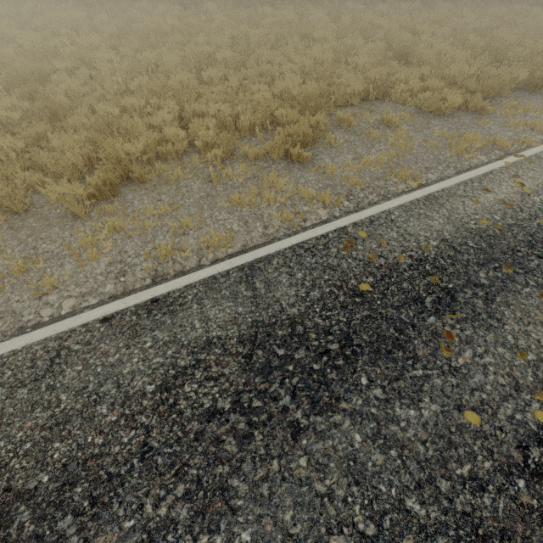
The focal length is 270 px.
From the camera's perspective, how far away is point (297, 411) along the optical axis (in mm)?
2648

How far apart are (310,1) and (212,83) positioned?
9.80m

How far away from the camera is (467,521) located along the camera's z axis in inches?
86.0

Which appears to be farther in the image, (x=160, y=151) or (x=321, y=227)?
(x=160, y=151)

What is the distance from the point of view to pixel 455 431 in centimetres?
256

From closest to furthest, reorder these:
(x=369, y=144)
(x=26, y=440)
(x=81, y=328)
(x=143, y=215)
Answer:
(x=26, y=440)
(x=81, y=328)
(x=143, y=215)
(x=369, y=144)

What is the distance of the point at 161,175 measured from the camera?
5.29 m

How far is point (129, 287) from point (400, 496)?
375 centimetres

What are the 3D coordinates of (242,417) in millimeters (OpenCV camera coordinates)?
(-282, 1412, 2619)

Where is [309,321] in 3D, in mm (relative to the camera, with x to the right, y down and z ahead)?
(452, 604, 3248)

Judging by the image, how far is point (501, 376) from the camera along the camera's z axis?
113 inches

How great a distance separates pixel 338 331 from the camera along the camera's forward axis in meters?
3.17

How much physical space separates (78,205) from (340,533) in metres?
5.35

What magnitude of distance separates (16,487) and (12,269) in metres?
2.76

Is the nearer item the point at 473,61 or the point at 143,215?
the point at 143,215

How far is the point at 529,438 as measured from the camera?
2533mm

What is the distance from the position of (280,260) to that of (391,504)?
2782mm

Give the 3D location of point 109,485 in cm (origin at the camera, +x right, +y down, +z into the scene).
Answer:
(-138, 182, 230)

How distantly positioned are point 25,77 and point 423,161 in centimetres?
1021

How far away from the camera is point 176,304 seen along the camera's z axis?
3.42 m

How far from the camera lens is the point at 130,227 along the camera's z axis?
4402 mm

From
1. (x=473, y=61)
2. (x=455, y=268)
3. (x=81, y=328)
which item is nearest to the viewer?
(x=81, y=328)

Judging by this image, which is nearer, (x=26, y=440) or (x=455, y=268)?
(x=26, y=440)
